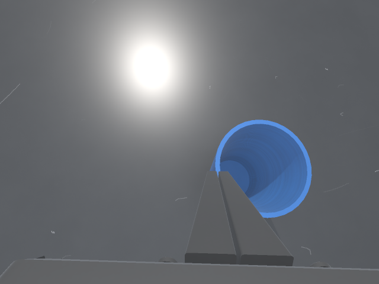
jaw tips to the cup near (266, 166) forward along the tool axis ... 79 millimeters
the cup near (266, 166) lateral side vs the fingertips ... right
